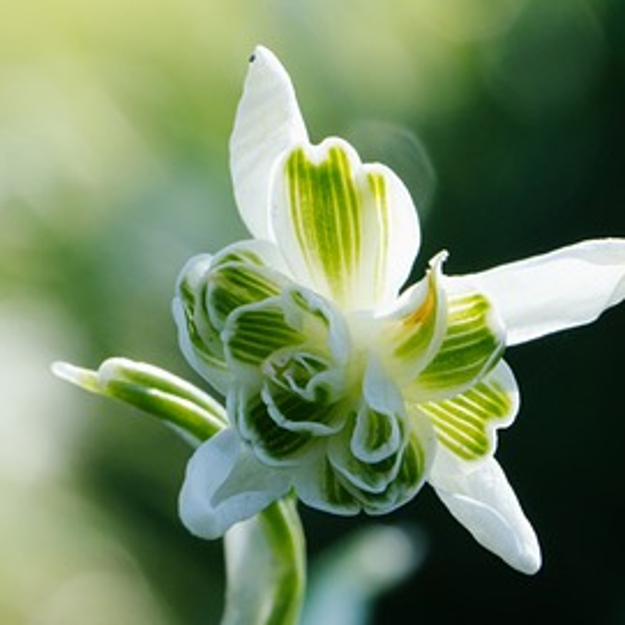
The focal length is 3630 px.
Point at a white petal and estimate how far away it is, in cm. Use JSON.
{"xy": [573, 282], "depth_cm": 17.5}
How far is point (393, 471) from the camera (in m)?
0.169
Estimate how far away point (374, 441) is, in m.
0.169
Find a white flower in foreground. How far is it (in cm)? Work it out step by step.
Position in the image: (367, 340)
Edges: (229, 247), (538, 547)
Apparent size = sqrt((538 - 229)^2 + (547 - 247)^2) = 431 px
Actual size ≈ 2.0 cm
Distance from the camera = focal length * actual size / apparent size = 3630 * 2.0 / 431 = 16.8 cm
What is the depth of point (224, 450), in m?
0.172
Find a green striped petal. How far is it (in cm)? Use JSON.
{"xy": [344, 224], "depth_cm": 17.5}
